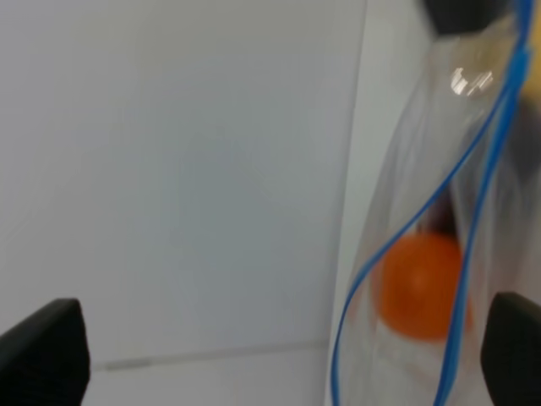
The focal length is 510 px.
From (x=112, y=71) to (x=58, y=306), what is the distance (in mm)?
351

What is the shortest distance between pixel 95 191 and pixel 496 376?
0.394 metres

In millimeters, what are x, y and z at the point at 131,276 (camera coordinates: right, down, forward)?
(-132, 64, 474)

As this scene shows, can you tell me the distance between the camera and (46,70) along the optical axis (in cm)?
41.9

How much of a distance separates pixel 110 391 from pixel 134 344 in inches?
2.24

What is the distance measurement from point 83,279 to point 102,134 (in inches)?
5.23

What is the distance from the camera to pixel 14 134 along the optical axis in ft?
1.404

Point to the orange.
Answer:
(419, 286)

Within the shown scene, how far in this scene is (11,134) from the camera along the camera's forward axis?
1.402 feet

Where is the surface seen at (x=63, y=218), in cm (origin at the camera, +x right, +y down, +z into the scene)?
(-18.5, 1.1, 45.1)

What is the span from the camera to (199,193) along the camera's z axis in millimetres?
465

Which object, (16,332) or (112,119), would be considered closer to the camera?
(16,332)

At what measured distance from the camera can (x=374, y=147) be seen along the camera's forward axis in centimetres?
43.0

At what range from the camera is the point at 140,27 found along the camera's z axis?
0.422 meters

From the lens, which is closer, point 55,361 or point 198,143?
point 55,361

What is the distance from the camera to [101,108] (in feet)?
1.424

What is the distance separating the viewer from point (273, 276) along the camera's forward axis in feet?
1.632
